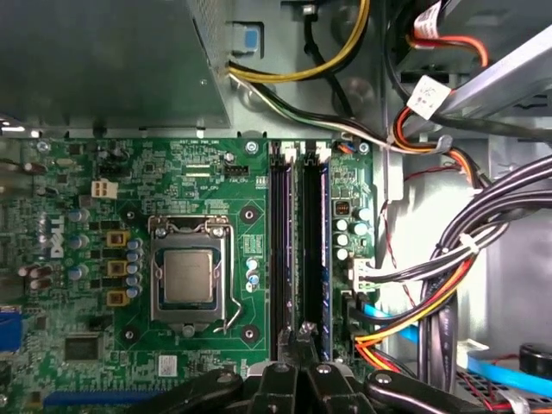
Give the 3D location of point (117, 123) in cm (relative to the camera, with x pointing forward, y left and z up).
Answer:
(21.6, 10.0, 5.6)

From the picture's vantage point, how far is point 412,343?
0.229 meters

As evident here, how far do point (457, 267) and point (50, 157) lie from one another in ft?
0.813

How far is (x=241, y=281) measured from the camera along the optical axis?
0.217 m

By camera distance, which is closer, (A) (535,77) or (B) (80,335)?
(A) (535,77)

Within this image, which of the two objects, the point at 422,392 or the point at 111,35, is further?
the point at 111,35

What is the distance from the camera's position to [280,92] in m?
0.232

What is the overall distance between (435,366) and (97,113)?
0.744ft

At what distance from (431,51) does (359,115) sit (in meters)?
0.056

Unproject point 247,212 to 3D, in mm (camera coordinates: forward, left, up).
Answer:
(218, 17, -1)

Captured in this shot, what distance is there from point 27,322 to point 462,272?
0.836 ft

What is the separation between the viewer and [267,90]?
0.693 feet

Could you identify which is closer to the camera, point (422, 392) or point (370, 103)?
point (422, 392)

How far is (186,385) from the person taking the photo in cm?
9.1

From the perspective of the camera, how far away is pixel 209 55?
135mm

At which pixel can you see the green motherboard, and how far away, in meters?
(173, 172), 0.218 meters

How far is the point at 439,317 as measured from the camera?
17.1cm

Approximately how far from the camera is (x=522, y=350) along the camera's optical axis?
211mm
